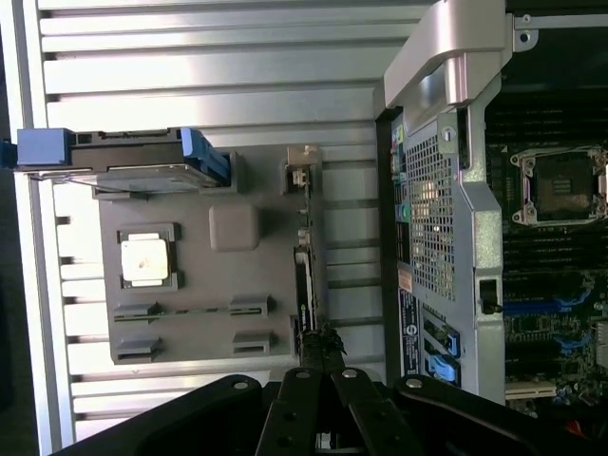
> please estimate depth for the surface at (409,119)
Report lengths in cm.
30.4 cm.
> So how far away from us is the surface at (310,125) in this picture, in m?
0.370 m.
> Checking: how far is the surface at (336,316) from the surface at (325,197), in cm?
12.2 cm.
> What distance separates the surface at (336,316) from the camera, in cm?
38.0 cm.
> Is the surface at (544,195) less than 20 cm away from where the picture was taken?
No.
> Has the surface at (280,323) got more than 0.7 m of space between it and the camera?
No.
